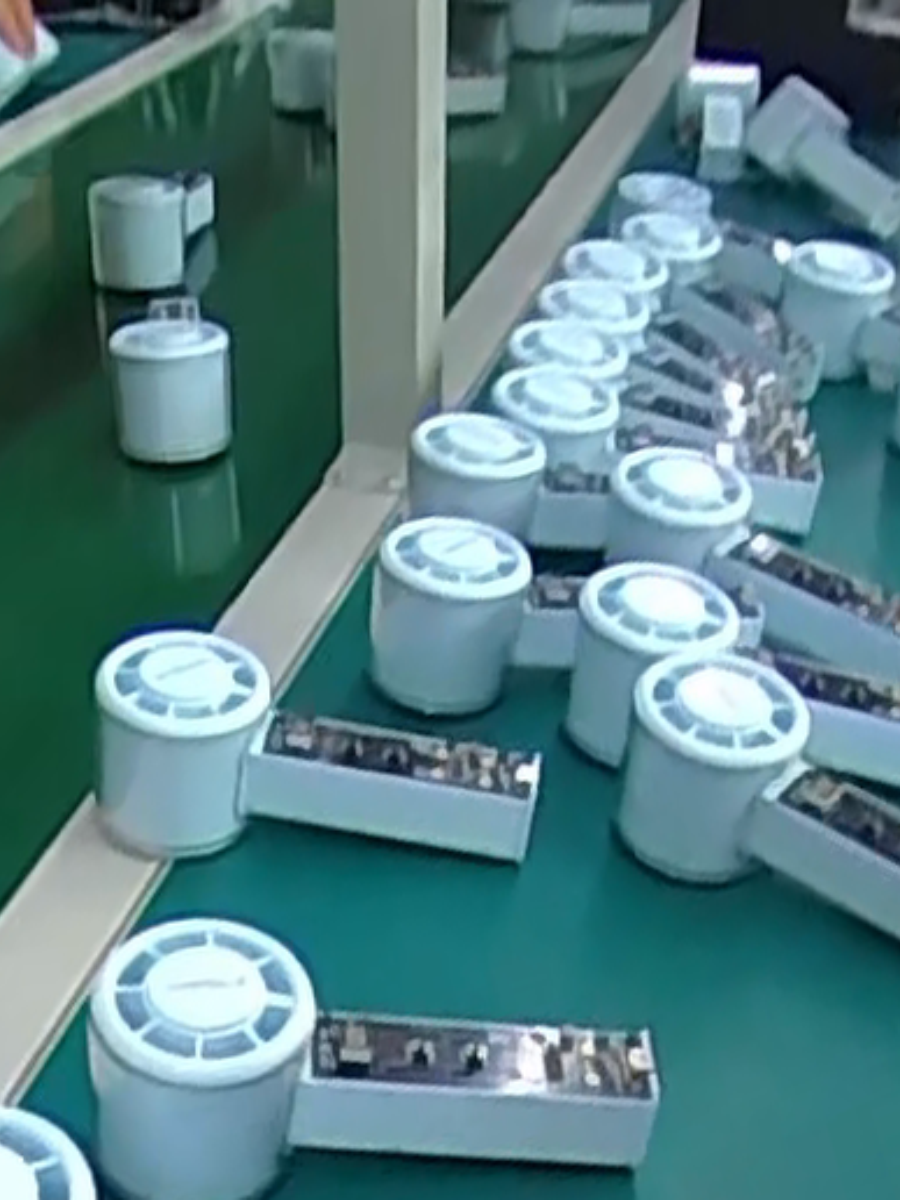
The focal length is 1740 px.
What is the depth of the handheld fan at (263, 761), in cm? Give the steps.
Opposite edges: (97, 747), (540, 756)
Real size ≈ 15.6 cm
Size in pixels = sqrt((540 - 97)^2 + (756 - 747)^2) = 443 px
Distance = focal length * real size / size in pixels = 1740 * 15.6 / 443 = 61.3 cm
